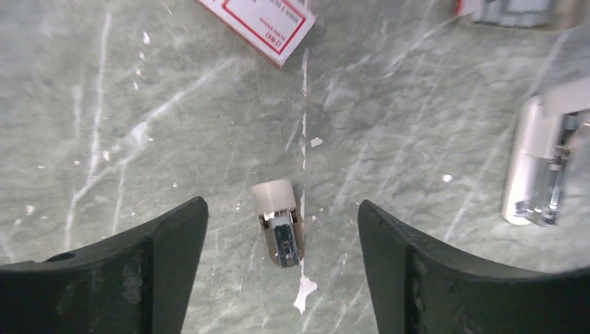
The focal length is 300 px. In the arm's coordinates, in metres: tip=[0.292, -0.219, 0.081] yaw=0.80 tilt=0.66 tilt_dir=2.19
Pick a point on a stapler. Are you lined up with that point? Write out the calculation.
Stapler: pixel (554, 122)
Spot straight below the gripper: (281, 201)
Error right in the image ~ 0.196 m
Error up in the image ~ 0.037 m
Image right, in the arm's axes = (cos(yaw), sin(yaw)) = (cos(0.80), sin(0.80)) = (0.697, 0.717)
Image up, in the arm's axes = (-sin(yaw), cos(yaw)) = (-0.717, 0.697)
Move = error right * image right + error up * image up = 0.196 * (0.697, 0.717) + 0.037 * (-0.717, 0.697) = (0.110, 0.166) m
Goal = tip + move = (0.292, -0.219) + (0.110, 0.166) = (0.402, -0.053) m
Distance to move = sqrt(0.110**2 + 0.166**2) = 0.199 m
Lined up (within 0.02 m)? 0.199 >= 0.02, so no
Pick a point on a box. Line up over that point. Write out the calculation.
Box: pixel (271, 22)
Spot straight below the gripper: (281, 201)
Error right in the image ~ -0.001 m
Error up in the image ~ 0.095 m
Image right, in the arm's axes = (cos(yaw), sin(yaw)) = (cos(0.80), sin(0.80)) = (0.697, 0.717)
Image up, in the arm's axes = (-sin(yaw), cos(yaw)) = (-0.717, 0.697)
Move = error right * image right + error up * image up = -0.001 * (0.697, 0.717) + 0.095 * (-0.717, 0.697) = (-0.069, 0.065) m
Goal = tip + move = (0.292, -0.219) + (-0.069, 0.065) = (0.223, -0.154) m
Distance to move = sqrt((-0.069)**2 + 0.065**2) = 0.095 m
Lined up before moving (within 0.02 m)? 0.095 >= 0.02, so no
